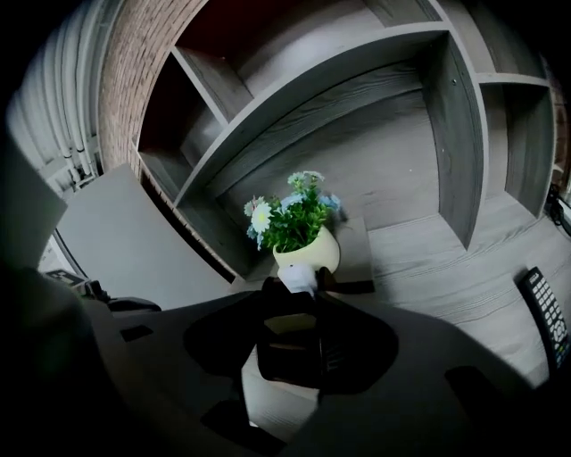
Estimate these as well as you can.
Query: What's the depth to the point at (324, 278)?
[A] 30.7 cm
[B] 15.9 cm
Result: [B]
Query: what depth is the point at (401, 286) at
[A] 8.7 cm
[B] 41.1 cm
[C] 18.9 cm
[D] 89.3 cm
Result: [C]
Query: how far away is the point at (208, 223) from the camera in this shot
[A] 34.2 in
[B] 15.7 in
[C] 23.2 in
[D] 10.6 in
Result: [B]
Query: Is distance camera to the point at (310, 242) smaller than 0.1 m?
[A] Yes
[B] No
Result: [B]
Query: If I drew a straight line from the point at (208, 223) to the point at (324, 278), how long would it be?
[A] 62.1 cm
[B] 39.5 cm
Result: [B]
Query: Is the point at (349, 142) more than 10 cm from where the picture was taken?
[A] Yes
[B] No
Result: [A]
